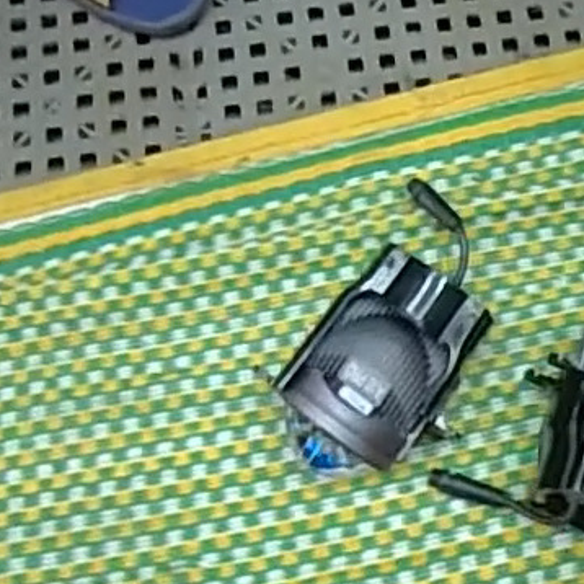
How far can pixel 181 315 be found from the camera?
62.6cm

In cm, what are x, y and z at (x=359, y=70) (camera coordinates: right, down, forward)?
(4.8, -15.6, 66.9)

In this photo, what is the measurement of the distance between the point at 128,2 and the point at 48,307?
8.93 inches

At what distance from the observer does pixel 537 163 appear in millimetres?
642

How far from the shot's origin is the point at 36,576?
1.940 ft

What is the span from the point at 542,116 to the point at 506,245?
0.097 m

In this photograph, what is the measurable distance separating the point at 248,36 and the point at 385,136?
0.413ft

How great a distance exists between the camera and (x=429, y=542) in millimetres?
586

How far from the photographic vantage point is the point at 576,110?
0.650 meters

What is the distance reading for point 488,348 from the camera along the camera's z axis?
613mm

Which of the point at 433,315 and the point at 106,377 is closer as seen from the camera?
the point at 433,315

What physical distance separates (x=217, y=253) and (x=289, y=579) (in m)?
0.203

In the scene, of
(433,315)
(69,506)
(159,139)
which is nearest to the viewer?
(433,315)

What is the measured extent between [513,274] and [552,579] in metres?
0.184

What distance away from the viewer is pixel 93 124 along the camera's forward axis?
0.667 meters

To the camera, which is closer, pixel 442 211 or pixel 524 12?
pixel 442 211

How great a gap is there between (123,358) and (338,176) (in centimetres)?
18.4

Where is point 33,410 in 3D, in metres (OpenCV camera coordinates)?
(-0.162, 0.073, 0.616)

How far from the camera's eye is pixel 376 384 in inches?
21.36

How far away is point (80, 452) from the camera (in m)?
0.610

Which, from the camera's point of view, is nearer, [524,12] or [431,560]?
[431,560]

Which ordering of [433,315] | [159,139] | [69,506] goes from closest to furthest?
[433,315] → [69,506] → [159,139]

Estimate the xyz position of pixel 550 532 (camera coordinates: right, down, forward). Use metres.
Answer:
(0.153, 0.141, 0.586)
